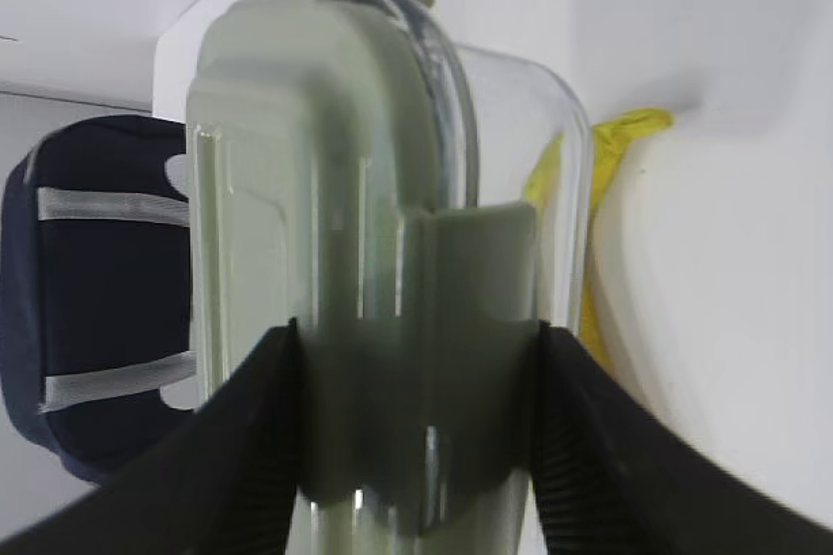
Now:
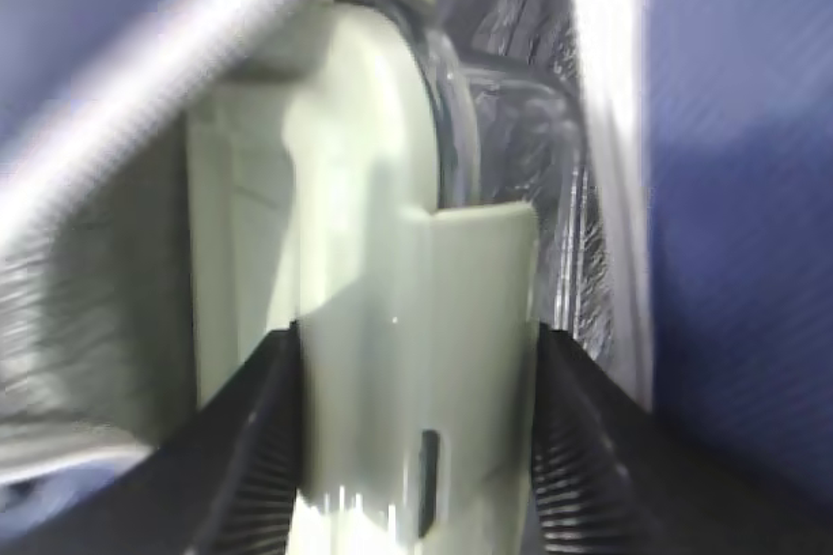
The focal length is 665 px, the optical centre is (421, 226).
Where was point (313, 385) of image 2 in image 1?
moved
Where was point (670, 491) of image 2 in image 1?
on the gripper
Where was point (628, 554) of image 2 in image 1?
on the gripper
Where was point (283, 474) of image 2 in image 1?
on the gripper
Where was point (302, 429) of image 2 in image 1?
on the gripper
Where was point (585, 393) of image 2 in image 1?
on the gripper
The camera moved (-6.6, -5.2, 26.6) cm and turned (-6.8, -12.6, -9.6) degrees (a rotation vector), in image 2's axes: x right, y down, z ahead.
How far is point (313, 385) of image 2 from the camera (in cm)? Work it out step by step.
In image 1: it moved, so can't triangulate
Estimated depth ≈ 10.4 cm
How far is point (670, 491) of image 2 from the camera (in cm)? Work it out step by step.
In image 1: it moves with the camera, so can't triangulate
Estimated depth ≈ 7.0 cm
